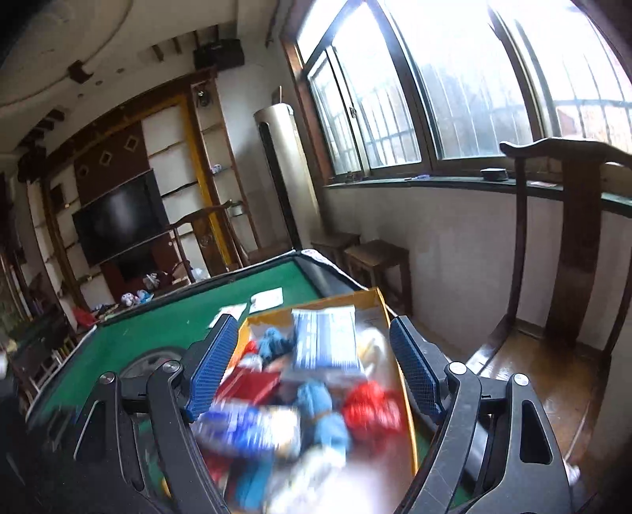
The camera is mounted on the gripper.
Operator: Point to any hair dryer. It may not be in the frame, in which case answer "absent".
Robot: absent
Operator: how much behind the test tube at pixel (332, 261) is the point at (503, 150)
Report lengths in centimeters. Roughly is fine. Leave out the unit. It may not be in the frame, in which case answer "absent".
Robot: absent
